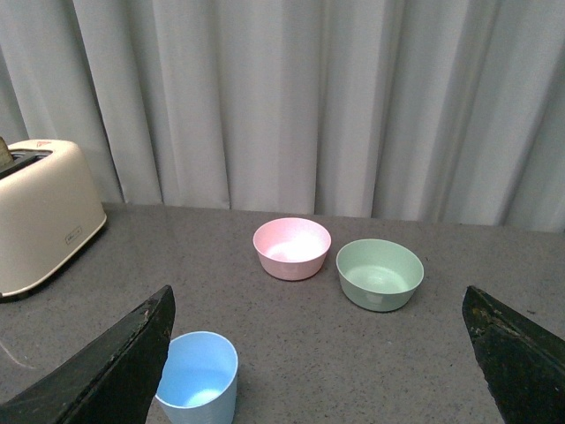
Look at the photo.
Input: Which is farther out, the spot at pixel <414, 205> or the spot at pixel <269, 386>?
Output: the spot at pixel <414, 205>
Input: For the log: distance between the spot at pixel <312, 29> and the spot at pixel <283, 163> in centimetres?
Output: 22 centimeters
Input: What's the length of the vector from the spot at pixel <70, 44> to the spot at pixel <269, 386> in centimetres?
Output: 60 centimeters
